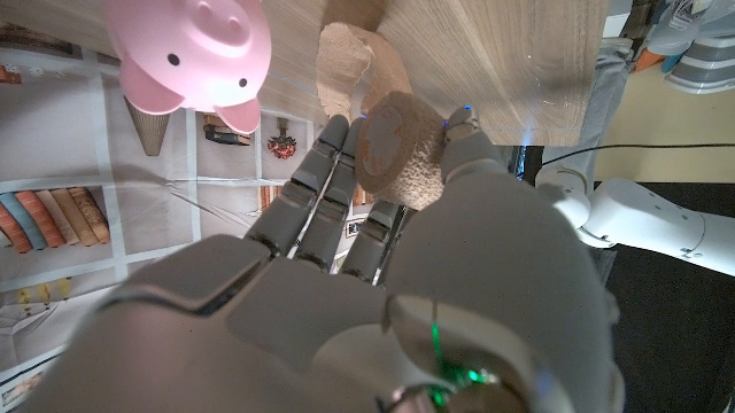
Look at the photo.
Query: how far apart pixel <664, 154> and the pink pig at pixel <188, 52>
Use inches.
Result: Estimated: 85.8 inches.
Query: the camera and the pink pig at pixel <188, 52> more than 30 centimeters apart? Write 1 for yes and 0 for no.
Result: 0
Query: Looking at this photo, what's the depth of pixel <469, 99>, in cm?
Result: Depth: 47.5 centimeters.
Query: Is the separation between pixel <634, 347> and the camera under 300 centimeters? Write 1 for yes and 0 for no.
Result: 1
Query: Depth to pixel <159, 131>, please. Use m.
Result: Roughly 0.563 meters.
